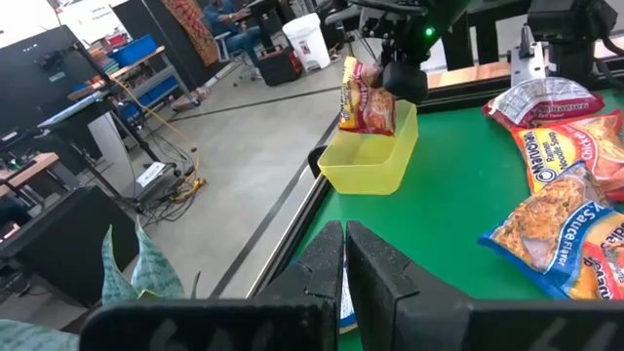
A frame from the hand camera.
Question: Along the line the hand is pointing, how far ahead of the fingertips does the orange-red chicken packet at x=562, y=142 lie, in meters? Round it. Format: JSON
Answer: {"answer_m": 0.28}

Question: The orange-red chicken packet at x=562, y=142 sideways from the fingers: how far, in meters? Round it. Format: JSON Count right as positive.
Answer: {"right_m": 0.29}

